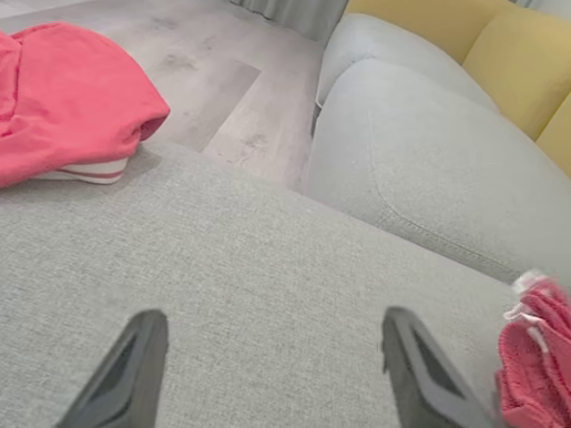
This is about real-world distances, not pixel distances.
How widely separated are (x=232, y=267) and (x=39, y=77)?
0.195 m

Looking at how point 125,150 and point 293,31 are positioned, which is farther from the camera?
point 293,31

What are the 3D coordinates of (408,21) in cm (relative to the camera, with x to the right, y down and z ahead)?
(60.2, -93.3, 278.8)

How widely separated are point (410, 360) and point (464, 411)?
0.014 m

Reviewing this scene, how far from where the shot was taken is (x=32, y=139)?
12.36 inches

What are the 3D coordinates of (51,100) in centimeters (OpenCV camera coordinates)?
(-15.6, -7.6, 36.9)

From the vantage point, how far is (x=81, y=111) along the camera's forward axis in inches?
14.31

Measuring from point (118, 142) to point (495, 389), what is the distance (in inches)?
10.94

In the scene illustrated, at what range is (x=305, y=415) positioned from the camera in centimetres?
24.6

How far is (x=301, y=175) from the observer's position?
1.577m

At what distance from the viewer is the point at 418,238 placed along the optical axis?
2.193ft

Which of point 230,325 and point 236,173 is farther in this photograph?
point 236,173

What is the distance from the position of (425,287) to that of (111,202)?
232 millimetres

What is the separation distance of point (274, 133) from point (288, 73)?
2.968ft

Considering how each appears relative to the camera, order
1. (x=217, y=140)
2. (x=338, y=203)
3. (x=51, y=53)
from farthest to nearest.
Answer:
(x=217, y=140) → (x=338, y=203) → (x=51, y=53)

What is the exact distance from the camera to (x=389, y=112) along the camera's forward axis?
105.4 cm

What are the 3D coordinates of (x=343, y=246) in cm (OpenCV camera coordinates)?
(4.4, 2.6, 41.6)

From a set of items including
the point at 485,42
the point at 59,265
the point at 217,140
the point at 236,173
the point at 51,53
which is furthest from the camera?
the point at 485,42

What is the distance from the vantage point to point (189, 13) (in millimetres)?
2812

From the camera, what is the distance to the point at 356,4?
286.1 cm

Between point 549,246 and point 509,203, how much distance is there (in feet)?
0.285

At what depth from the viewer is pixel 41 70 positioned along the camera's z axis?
1.270ft
